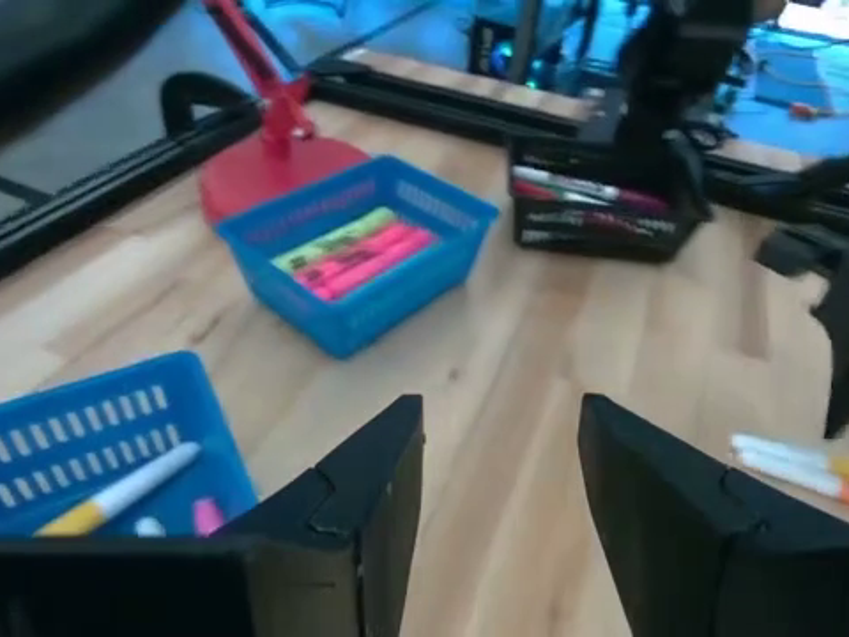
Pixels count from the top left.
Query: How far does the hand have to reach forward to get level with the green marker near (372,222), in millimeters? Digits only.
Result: 328
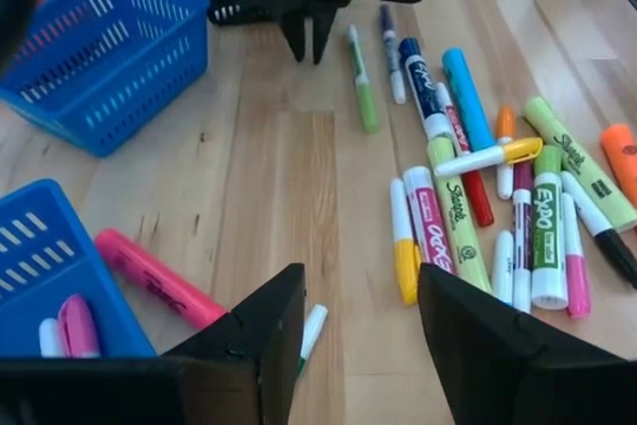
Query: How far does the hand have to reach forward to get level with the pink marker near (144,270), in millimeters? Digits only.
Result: 95
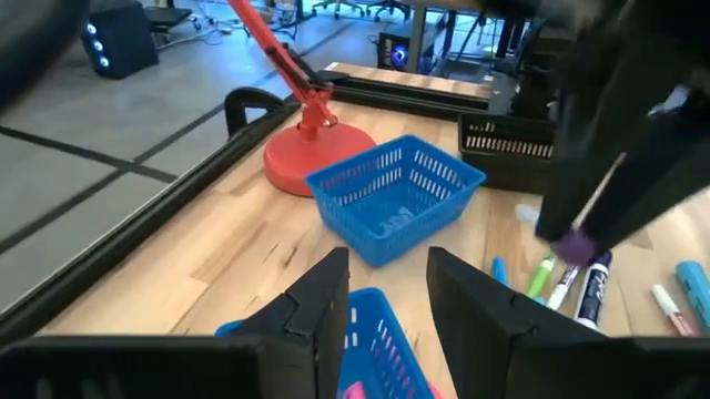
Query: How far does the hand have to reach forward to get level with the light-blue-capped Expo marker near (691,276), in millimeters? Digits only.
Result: 184
